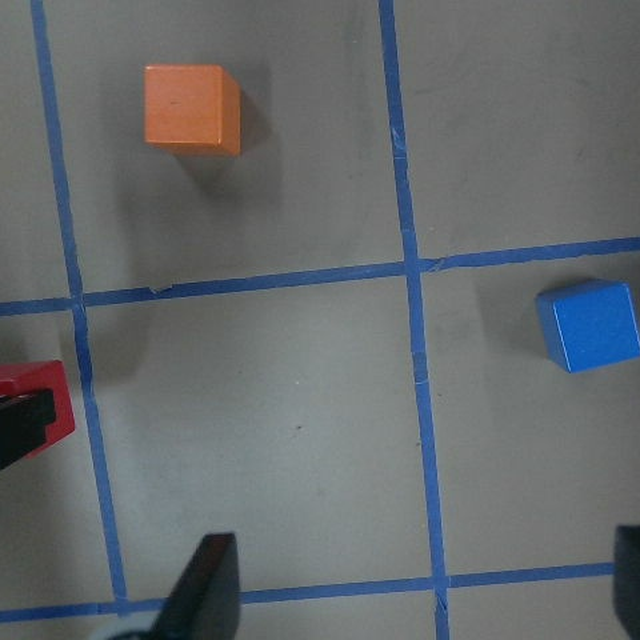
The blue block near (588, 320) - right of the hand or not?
Yes.

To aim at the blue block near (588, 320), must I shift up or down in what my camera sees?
Up.

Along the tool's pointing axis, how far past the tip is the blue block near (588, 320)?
238mm.

